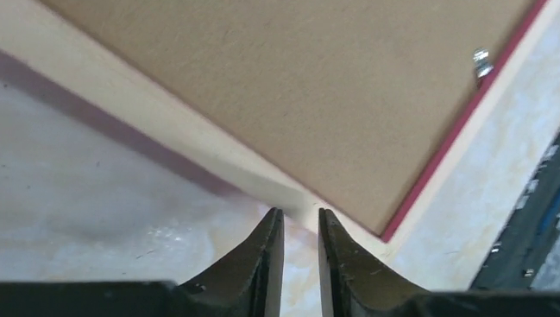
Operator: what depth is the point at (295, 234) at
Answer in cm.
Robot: Its depth is about 18.7 cm.
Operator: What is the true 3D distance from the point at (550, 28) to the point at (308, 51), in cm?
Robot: 20.3 cm or so.
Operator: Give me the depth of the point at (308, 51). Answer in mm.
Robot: It's roughly 151 mm from the lens.
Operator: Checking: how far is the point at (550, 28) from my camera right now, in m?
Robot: The depth is 0.245 m.
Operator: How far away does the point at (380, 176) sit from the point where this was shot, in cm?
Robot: Around 18.6 cm.
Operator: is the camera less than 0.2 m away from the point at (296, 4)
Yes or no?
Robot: Yes
